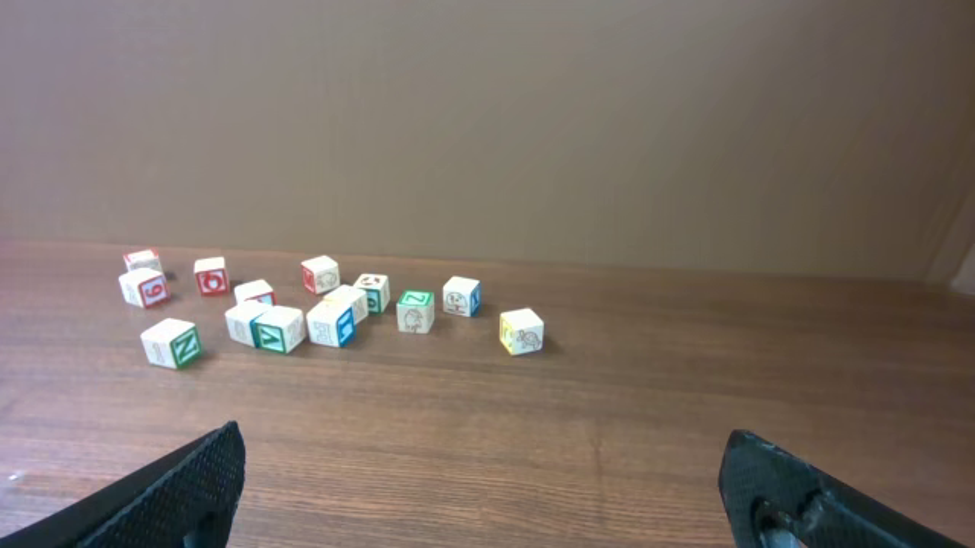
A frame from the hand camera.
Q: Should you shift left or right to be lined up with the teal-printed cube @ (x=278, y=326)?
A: left
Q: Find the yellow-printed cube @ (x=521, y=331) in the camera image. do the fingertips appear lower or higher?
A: lower
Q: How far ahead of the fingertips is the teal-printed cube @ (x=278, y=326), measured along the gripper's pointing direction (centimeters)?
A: 30.1
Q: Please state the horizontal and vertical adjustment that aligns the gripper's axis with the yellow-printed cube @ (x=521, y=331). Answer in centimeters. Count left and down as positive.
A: [-3.2, 15.9]
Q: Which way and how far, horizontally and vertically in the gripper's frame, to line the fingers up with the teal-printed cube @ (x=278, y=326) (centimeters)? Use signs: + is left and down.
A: [18.2, 15.1]
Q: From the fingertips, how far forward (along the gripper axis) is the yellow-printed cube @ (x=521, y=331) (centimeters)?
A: 30.8
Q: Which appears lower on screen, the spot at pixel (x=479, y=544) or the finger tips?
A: the spot at pixel (x=479, y=544)
